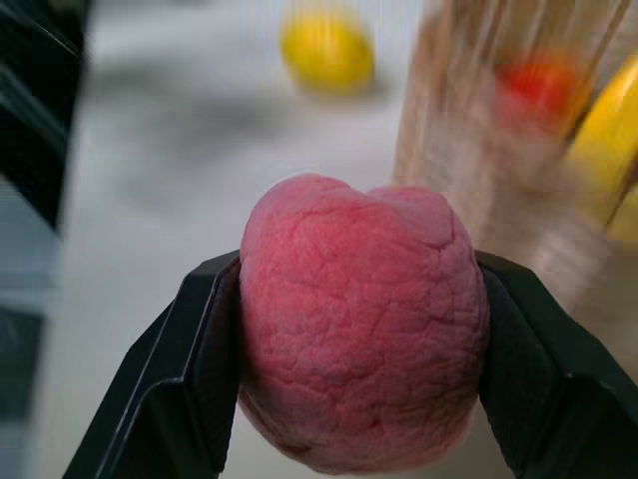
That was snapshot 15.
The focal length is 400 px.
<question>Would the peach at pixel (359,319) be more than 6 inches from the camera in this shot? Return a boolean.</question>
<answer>false</answer>
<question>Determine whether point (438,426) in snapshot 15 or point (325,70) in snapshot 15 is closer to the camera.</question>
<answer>point (438,426) in snapshot 15</answer>
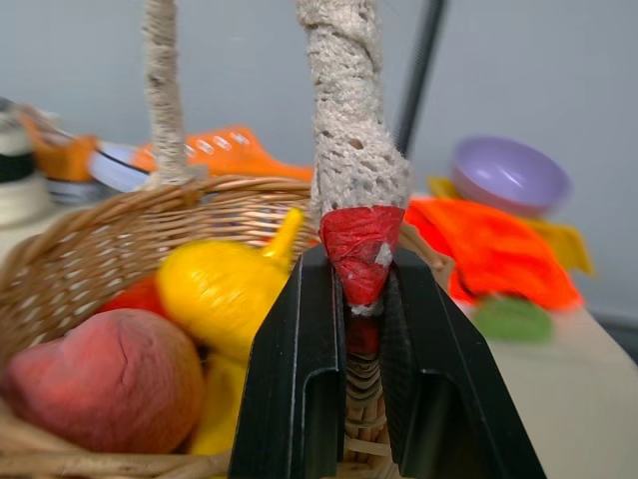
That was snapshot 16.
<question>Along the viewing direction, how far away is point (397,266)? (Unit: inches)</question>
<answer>3.0</answer>
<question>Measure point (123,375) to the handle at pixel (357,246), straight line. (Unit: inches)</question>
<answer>4.2</answer>
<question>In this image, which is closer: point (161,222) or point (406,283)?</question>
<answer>point (406,283)</answer>
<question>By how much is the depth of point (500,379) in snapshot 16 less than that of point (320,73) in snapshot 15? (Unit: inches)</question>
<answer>8.7</answer>
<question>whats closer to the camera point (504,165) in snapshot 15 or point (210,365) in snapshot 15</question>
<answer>point (210,365) in snapshot 15</answer>
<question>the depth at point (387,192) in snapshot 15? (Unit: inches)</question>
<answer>3.4</answer>
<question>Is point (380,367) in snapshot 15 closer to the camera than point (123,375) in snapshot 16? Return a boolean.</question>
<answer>true</answer>
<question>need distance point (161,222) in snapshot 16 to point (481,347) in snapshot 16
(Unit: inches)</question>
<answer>9.0</answer>
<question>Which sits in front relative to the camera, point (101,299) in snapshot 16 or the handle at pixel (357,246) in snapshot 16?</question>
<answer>handle at pixel (357,246) in snapshot 16</answer>
